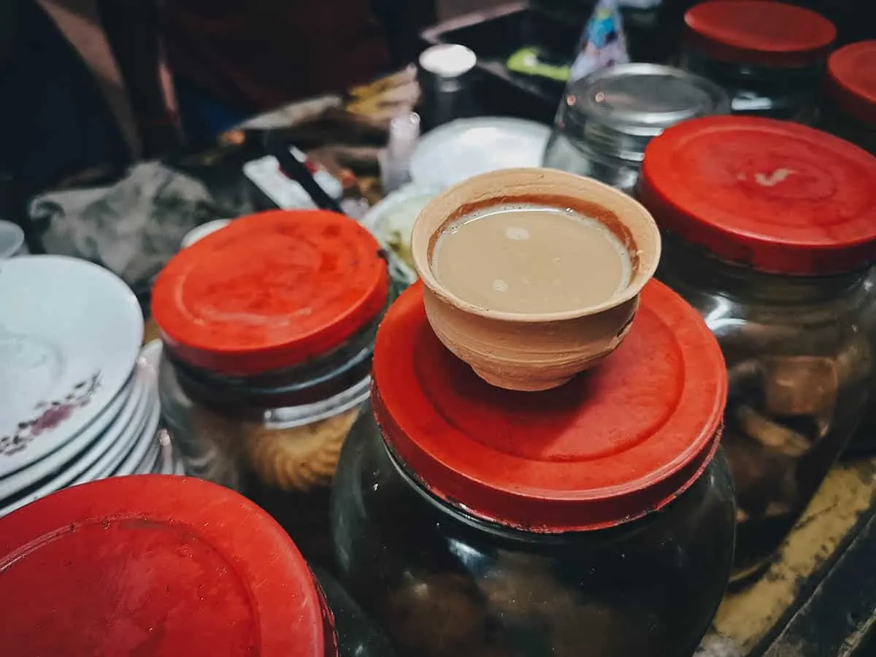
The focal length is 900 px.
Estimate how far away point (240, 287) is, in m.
0.378
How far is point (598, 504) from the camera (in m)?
0.280
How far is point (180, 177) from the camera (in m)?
0.596
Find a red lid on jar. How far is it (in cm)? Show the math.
Pixel: (556, 428)
Endpoints: (380, 423), (719, 417)
Size in the image = √((719 - 380)² + (423 - 417)²) = 339 px
Real size ≈ 11.2 cm
Depth = focal length × real size / size in the image = 900 × 11.2 / 339 = 29.7 cm
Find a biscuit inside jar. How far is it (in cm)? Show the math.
Pixel: (297, 451)
Endpoints: (247, 463), (345, 438)
Size in the image = √((345 - 247)² + (463 - 438)²) = 101 px
Real size ≈ 4.5 cm
Depth = focal length × real size / size in the image = 900 × 4.5 / 101 = 40.1 cm
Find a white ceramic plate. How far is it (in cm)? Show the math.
Pixel: (477, 148)
Endpoints: (411, 162), (549, 134)
Size in the image = √((549 - 411)² + (162 - 134)²) = 141 px
Real size ≈ 9.1 cm
Depth = focal length × real size / size in the image = 900 × 9.1 / 141 = 58.1 cm
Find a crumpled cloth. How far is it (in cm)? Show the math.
Pixel: (126, 220)
Endpoints: (42, 236), (233, 213)
Size in the image = √((233 - 42)² + (236 - 213)²) = 192 px
Real size ≈ 12.2 cm
Depth = focal length × real size / size in the image = 900 × 12.2 / 192 = 57.2 cm
